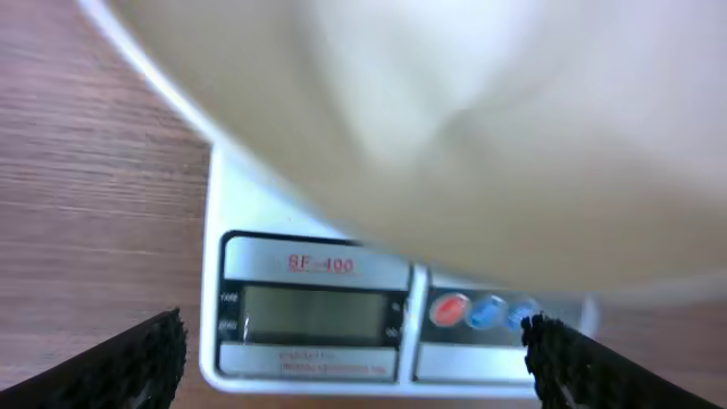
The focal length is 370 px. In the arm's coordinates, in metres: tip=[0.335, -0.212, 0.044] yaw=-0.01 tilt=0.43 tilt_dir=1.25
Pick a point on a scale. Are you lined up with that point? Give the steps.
Scale: pixel (336, 319)
Spot straight below the gripper: (347, 295)
Gap right in the image ~ -0.004 m
Gap up in the image ~ -0.009 m
Image right, in the arm's axes = (cos(yaw), sin(yaw)) = (cos(-0.01), sin(-0.01)) = (1.000, -0.010)
Image up, in the arm's axes = (-sin(yaw), cos(yaw)) = (0.010, 1.000)
Move = gap right * image right + gap up * image up = -0.004 * (1.000, -0.010) + (-0.009) * (0.010, 1.000) = (-0.004, -0.009) m
Target = tip + move = (0.335, -0.212) + (-0.004, -0.009) = (0.331, -0.221) m
Length of the move = sqrt((-0.004)**2 + (-0.009)**2) = 0.010 m
Lined up (within 0.02 m)? 0.010 < 0.02, so yes
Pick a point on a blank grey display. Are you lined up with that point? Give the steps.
Blank grey display: pixel (281, 310)
Spot straight below the gripper: (347, 295)
Gap right in the image ~ -0.023 m
Gap up in the image ~ -0.005 m
Image right, in the arm's axes = (cos(yaw), sin(yaw)) = (cos(-0.01), sin(-0.01)) = (1.000, -0.010)
Image up, in the arm's axes = (-sin(yaw), cos(yaw)) = (0.010, 1.000)
Move = gap right * image right + gap up * image up = -0.023 * (1.000, -0.010) + (-0.005) * (0.010, 1.000) = (-0.023, -0.005) m
Target = tip + move = (0.335, -0.212) + (-0.023, -0.005) = (0.312, -0.217) m
Length of the move = sqrt((-0.023)**2 + (-0.005)**2) = 0.024 m
Lined up (within 0.02 m)? 0.024 >= 0.02, so no
